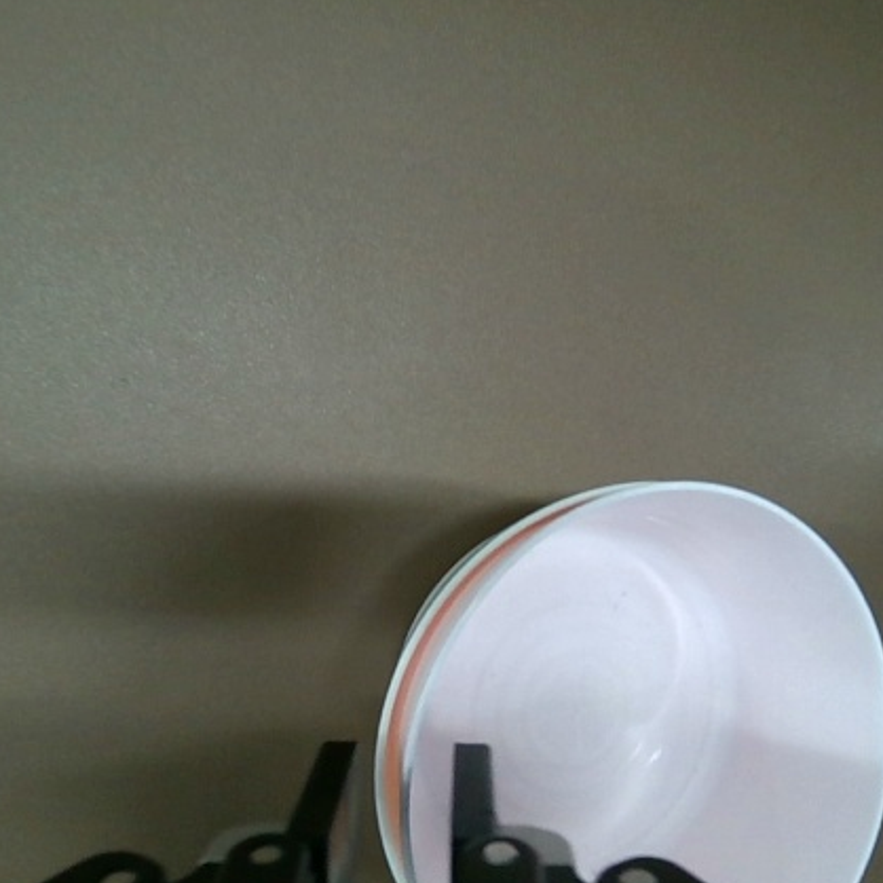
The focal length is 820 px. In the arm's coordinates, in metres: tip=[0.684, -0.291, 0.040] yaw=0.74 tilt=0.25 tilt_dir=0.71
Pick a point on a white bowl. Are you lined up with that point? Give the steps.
White bowl: at (658, 651)
Spot straight below the gripper: (403, 787)
Gap right in the picture ≈ 0.075 m
Gap up in the picture ≈ 0.011 m
Picture right, in the arm's axes = (cos(yaw), sin(yaw)) = (cos(0.74), sin(0.74)) = (0.738, 0.674)
Picture up, in the arm's axes = (-sin(yaw), cos(yaw)) = (-0.674, 0.738)
Move = gap right × picture right + gap up × picture up = 0.075 × (0.738, 0.674) + 0.011 × (-0.674, 0.738) = (0.048, 0.059) m
Goal = tip + move = (0.684, -0.291) + (0.048, 0.059) = (0.732, -0.232) m
Length of the move = √(0.048² + 0.059²) = 0.076 m
Lined up (within 0.02 m)? 0.076 ≥ 0.02, so no
